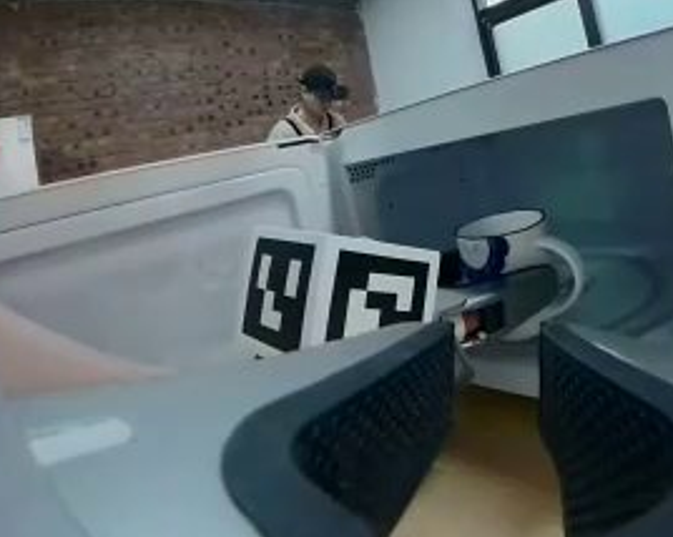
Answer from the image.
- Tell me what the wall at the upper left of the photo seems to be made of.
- It seems to be made of reddish-brown brick.
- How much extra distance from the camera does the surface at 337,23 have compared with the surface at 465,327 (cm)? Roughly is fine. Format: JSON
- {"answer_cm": 288}
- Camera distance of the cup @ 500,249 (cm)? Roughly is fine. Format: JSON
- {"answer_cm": 24}
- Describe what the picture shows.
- A gripper with dark, textured jaws is in front of an open white appliance that looks like a microwave, with a white mug and another gripper at it, a block with black-and-white markers nearby, and a person wearing a dark headset in front of a brick wall in the background.
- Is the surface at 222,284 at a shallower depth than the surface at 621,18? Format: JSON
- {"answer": true}
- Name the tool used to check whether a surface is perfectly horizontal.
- A spirit level
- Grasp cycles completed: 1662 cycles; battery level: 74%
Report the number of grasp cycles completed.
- 1662 cycles
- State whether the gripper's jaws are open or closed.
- The gripper's jaws are open, with a gap between them.
